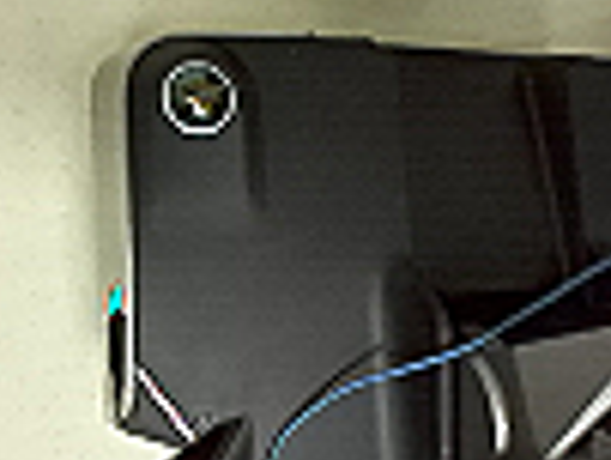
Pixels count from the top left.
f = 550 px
Q: which is deeper the point at (523, 220) or the point at (15, 287)
(1) the point at (15, 287)
(2) the point at (523, 220)
A: 1
Q: Distance of the point at (517, 402) from the lens?
(1) 2566mm
(2) 689mm
(3) 1330mm
(4) 357mm
A: 4
Q: Work out how far the point at (577, 408) is from the camera's viewpoint.
(1) 312mm
(2) 156mm
(3) 625mm
(4) 1249mm
A: 1
Q: farther from camera: the point at (601, 124) than the point at (468, 9)?
(1) Yes
(2) No
A: 2
Q: distance from camera to the point at (39, 299)?
(1) 299mm
(2) 654mm
(3) 1430mm
A: 2
Q: Estimate, in the real 3D scene, the distance from the point at (468, 9) to the point at (39, 299).
(1) 715mm
(2) 427mm
A: 1
